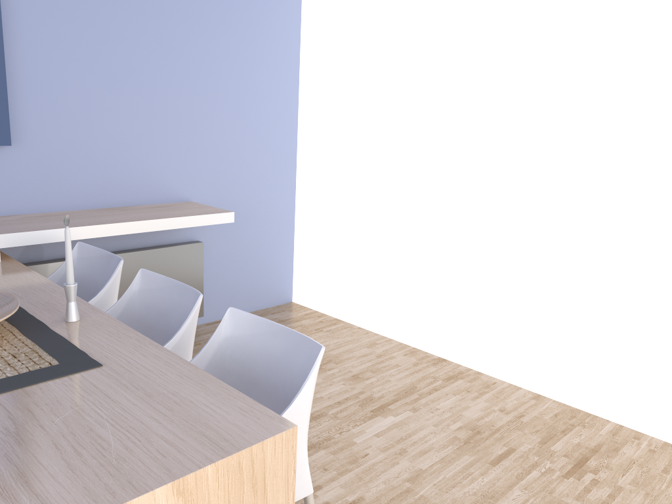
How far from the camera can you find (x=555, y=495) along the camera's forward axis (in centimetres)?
228

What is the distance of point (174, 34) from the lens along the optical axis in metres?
3.41

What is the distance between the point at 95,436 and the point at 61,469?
0.40 feet

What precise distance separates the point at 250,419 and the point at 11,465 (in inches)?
18.9

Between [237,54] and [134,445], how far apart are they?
3032 millimetres

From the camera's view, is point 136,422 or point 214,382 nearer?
point 136,422

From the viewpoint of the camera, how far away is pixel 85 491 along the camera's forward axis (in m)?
1.06

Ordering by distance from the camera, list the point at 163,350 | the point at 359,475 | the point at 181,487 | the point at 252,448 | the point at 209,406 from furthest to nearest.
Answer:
the point at 359,475, the point at 163,350, the point at 209,406, the point at 252,448, the point at 181,487

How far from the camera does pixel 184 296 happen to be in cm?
215

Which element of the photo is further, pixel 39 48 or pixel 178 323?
pixel 39 48

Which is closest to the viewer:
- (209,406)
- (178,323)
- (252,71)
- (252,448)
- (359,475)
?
(252,448)

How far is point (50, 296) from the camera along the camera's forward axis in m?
2.11

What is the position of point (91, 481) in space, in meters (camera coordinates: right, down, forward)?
(-0.46, 0.43, 1.08)

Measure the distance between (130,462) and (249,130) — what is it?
303 cm

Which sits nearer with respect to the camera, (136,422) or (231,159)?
(136,422)

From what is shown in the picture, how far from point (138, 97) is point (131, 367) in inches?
86.4

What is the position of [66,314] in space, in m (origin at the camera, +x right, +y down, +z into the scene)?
(-0.87, 0.20, 1.87)

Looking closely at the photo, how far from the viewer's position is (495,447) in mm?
2601

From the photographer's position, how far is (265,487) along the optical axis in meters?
1.28

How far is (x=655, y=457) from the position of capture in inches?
101

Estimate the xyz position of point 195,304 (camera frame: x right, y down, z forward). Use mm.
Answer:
(-476, 179, 1968)

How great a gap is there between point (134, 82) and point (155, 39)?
28cm

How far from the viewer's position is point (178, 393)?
56.6 inches
